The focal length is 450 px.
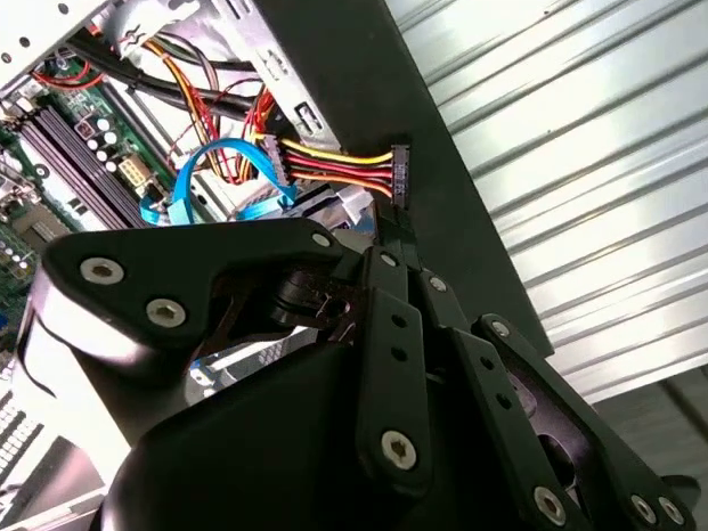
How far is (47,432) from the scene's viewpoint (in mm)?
415

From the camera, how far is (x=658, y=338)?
1.404ft

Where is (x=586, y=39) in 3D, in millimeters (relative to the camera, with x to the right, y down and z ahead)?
(157, -153, 301)

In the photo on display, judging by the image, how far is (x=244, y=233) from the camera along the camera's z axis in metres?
0.102

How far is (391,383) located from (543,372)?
55 millimetres

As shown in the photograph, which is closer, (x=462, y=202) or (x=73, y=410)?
(x=73, y=410)

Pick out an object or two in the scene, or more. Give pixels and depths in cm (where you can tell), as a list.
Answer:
- small black power connector (399, 174): 15.5 cm
- flat blue data cable (182, 190)

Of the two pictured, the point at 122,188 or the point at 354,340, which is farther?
the point at 122,188

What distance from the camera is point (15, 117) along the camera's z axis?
0.298 meters

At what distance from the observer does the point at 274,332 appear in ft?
0.369

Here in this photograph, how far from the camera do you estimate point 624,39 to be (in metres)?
0.300

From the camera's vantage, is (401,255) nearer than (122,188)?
Yes

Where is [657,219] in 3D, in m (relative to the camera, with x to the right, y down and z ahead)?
(0.250, -0.038, 0.368)

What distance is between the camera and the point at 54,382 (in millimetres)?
72

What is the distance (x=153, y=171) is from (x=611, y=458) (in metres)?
0.332

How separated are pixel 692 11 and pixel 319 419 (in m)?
0.368

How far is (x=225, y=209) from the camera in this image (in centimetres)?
35.6

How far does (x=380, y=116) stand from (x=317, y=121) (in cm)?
2.3
